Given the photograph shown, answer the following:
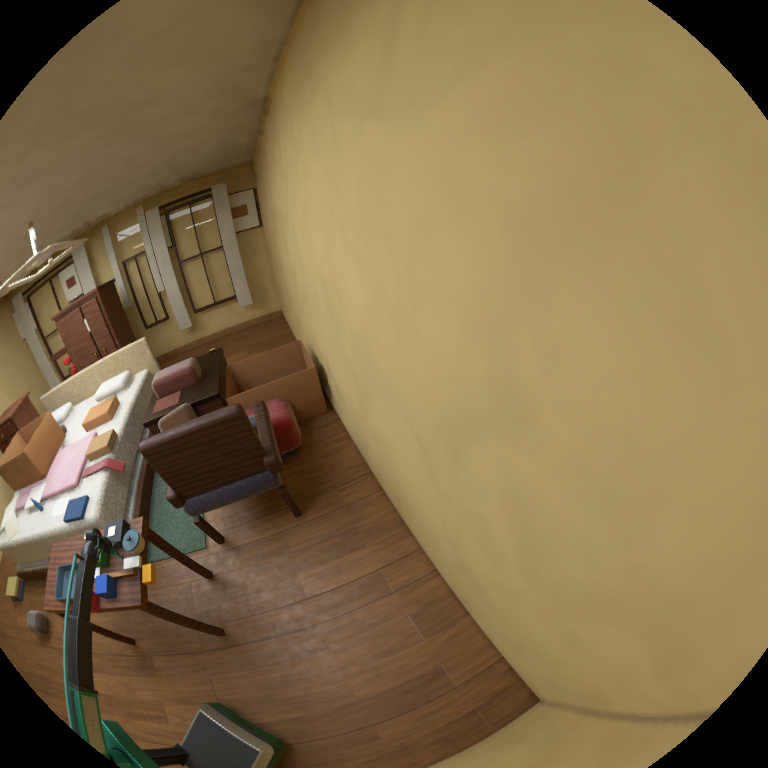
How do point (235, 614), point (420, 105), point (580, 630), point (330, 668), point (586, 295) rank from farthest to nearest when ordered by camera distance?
point (235, 614)
point (330, 668)
point (580, 630)
point (420, 105)
point (586, 295)

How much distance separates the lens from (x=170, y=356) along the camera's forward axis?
14.246ft

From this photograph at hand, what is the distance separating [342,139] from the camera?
2.217ft

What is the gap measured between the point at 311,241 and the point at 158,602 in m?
2.73

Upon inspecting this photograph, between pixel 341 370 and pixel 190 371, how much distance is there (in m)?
1.47

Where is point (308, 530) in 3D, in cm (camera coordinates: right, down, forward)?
(-52.4, 101.7, 171.9)

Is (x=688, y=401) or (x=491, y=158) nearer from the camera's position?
(x=688, y=401)

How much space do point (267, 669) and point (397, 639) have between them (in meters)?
0.80

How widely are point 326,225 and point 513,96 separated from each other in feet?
3.45

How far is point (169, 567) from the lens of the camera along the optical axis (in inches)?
53.84

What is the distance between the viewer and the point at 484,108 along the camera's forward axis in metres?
0.27

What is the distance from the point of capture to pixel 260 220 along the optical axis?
406.5 centimetres

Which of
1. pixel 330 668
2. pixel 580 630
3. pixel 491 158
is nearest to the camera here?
pixel 491 158

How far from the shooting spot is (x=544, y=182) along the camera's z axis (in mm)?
265

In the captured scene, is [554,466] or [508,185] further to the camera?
[554,466]

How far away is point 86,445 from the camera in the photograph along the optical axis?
157.9cm

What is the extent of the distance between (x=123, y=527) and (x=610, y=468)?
1834 mm

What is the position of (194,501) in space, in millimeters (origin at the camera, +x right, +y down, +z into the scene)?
(-1172, 727, 1355)

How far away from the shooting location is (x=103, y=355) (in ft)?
8.57

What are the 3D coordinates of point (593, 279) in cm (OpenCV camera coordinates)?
(26.6, -13.3, 27.0)

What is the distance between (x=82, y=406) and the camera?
2.27m

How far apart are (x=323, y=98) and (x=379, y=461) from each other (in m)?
1.93

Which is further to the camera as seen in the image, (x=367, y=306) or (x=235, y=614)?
(x=235, y=614)
